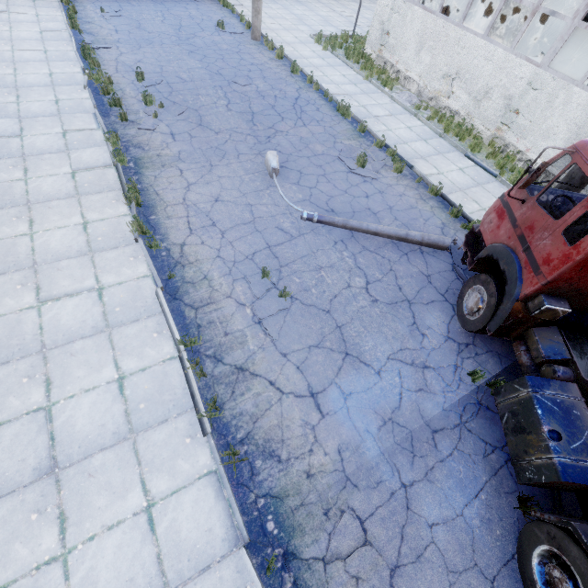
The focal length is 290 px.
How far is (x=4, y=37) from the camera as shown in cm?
1133

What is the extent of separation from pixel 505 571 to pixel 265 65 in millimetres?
17872

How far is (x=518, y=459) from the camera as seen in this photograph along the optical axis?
433 cm

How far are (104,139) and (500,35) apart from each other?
2560 cm

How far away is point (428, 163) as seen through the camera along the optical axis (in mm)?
10727

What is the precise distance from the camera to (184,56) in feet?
42.1

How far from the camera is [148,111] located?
9.75m

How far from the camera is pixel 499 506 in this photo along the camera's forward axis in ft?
15.6

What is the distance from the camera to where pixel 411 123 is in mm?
12422

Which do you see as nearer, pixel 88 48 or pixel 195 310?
pixel 195 310

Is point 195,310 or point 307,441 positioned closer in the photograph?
point 307,441

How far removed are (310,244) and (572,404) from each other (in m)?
5.61

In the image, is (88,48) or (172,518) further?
(88,48)

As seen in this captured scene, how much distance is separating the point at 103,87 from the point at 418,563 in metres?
14.6

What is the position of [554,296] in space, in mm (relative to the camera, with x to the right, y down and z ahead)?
(4277, 38, 4828)

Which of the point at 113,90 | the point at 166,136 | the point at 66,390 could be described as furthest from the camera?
the point at 113,90

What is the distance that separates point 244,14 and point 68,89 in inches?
525

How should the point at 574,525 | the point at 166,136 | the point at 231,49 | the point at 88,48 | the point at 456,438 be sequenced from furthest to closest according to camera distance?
the point at 231,49 → the point at 88,48 → the point at 166,136 → the point at 456,438 → the point at 574,525

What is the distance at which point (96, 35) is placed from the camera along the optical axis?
12.7 meters

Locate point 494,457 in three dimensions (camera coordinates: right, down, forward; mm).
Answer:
(3526, 2881, 5164)

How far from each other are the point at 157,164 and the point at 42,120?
152 inches

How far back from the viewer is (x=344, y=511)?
4.40 m

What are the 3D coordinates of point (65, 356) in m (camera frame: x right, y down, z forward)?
(-3.92, 1.08, 5.04)
